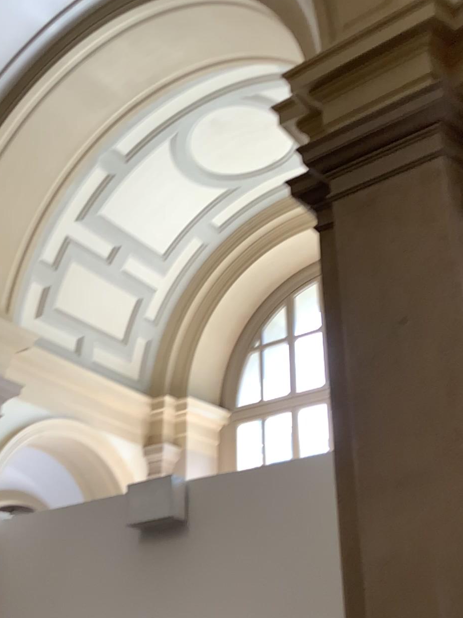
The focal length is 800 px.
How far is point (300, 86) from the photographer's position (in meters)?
4.27

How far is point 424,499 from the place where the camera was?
3006mm

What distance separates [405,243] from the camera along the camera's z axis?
3503 millimetres

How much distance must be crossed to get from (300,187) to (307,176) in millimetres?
89

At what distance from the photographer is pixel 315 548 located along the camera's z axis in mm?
4405

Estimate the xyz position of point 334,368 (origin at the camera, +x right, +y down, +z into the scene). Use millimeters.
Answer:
(458, 265, 3583)

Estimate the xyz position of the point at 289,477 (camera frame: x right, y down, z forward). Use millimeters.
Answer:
(338, 992, 4688)

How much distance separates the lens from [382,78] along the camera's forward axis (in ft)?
12.9

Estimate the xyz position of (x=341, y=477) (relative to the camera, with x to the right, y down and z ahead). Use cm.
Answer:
(45, 69, 325)

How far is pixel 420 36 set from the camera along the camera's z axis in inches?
154

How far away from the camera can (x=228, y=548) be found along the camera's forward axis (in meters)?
4.76

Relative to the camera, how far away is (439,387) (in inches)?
124

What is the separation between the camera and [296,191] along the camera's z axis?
13.6ft
